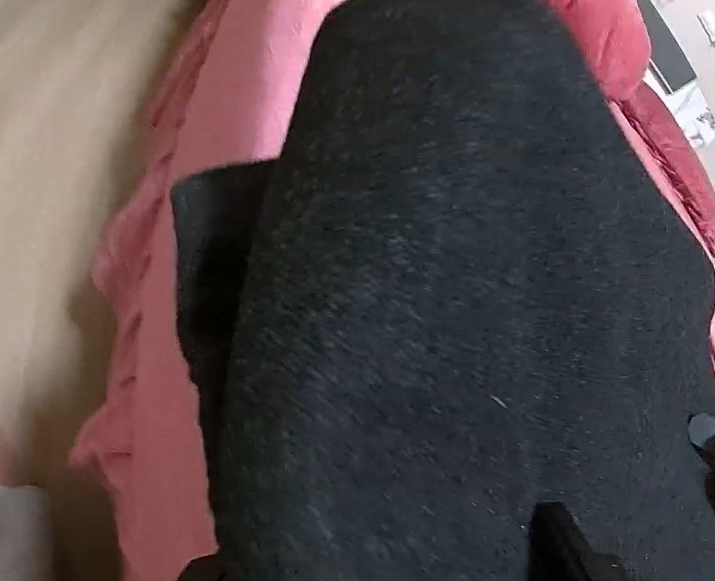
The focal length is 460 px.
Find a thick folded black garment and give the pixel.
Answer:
[449, 331]

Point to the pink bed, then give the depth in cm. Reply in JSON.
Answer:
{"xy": [272, 63], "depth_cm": 24.6}

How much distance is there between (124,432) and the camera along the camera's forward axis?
0.827 ft

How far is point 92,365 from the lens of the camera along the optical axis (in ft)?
1.65

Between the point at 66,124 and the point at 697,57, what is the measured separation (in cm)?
256.0

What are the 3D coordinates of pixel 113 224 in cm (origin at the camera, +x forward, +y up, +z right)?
(41.0, 7.5, -23.9)

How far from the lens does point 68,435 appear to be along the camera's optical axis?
1.457 feet

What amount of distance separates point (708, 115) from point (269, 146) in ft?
8.89

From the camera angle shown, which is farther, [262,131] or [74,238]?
[74,238]

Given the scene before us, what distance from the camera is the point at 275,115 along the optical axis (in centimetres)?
22.5

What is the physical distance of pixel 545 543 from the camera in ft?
0.28

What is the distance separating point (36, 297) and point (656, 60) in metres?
2.40

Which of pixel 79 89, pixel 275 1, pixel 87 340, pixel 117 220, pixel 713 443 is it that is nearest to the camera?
pixel 713 443

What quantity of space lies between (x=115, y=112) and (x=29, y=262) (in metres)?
0.34

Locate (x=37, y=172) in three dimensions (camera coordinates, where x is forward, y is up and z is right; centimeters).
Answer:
(57.7, 21.0, -49.1)

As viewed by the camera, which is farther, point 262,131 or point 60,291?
point 60,291

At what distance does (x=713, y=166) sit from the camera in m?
2.02

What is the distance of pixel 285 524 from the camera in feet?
0.22

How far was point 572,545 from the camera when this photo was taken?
0.257ft
